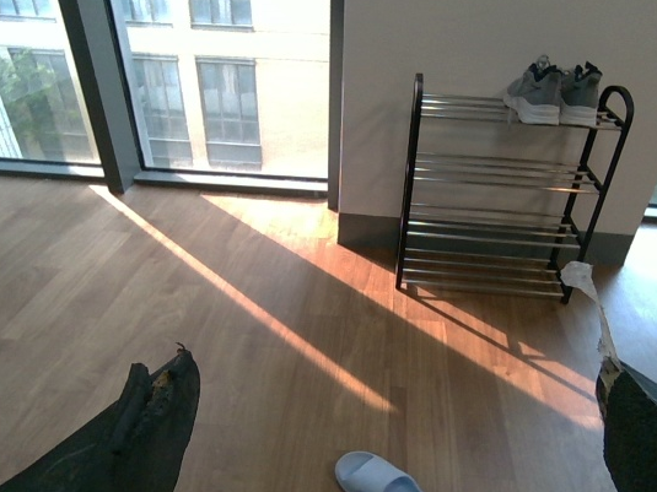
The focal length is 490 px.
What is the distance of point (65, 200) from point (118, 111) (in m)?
0.373

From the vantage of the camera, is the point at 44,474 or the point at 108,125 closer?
the point at 44,474

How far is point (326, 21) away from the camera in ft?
5.141

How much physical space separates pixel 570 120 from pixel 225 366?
91.3 centimetres

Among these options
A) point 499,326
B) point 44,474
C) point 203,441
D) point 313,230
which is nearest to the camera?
point 44,474

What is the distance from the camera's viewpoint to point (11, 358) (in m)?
1.105

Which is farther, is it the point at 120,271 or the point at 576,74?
the point at 120,271

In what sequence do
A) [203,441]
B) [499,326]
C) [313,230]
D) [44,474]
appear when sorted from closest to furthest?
[44,474], [203,441], [499,326], [313,230]

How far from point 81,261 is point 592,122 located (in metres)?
1.382

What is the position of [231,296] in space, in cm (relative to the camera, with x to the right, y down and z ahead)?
(-25.0, 13.1, 127.9)

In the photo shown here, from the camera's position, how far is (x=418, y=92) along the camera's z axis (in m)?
1.085

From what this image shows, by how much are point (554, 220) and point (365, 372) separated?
29.66 inches

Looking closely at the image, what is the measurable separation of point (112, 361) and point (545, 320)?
1010mm

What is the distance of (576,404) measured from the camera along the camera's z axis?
942mm

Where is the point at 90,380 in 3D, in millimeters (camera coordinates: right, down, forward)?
(-502, 286, 1040)

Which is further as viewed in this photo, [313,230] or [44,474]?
[313,230]

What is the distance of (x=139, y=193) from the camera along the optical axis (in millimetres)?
1832

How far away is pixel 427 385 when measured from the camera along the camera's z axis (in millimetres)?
992

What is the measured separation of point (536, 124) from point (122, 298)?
1096 millimetres

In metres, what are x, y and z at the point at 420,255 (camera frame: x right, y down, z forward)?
(0.271, 0.029, 1.427)

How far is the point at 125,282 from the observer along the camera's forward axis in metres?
1.347

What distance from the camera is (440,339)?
1.110 metres

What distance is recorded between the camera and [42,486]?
0.213ft
